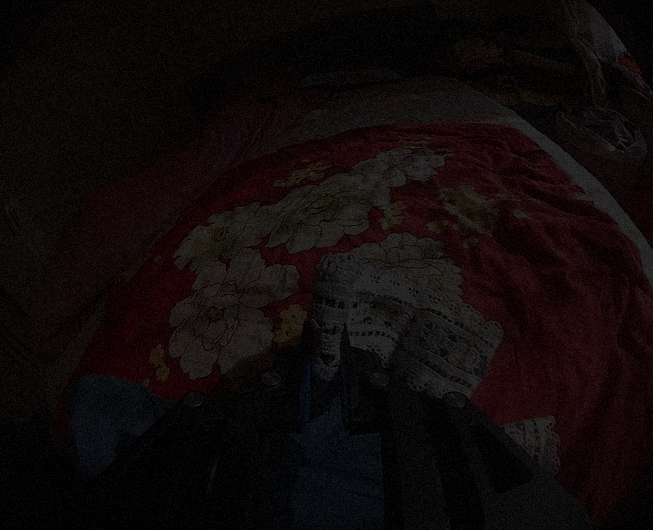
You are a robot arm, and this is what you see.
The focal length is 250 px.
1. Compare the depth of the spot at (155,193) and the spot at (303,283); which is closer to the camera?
It's the spot at (303,283).
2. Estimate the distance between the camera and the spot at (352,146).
17.8 inches.
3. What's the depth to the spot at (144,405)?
That's 7.1 inches.
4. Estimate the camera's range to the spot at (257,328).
The spot at (257,328) sits about 8.7 inches away.
